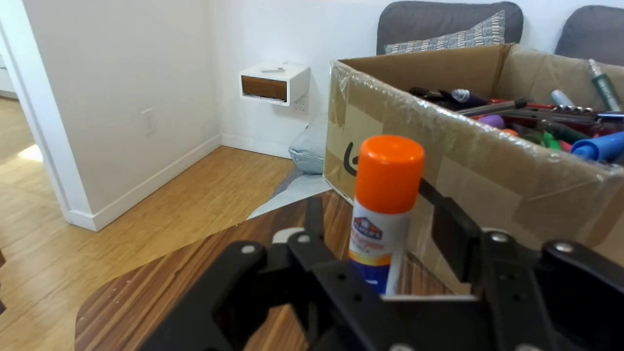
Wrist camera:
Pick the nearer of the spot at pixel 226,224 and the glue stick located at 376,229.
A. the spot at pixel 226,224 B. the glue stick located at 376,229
B

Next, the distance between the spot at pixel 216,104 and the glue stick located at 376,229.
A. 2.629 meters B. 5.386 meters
A

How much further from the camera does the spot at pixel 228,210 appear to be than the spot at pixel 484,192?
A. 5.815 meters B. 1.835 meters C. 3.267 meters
B

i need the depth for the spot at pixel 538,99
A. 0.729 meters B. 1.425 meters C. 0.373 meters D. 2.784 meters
C

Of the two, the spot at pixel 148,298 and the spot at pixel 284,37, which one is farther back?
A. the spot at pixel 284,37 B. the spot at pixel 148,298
A

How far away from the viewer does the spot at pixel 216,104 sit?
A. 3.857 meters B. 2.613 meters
B

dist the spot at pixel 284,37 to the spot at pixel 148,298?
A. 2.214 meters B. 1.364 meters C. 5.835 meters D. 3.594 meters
A

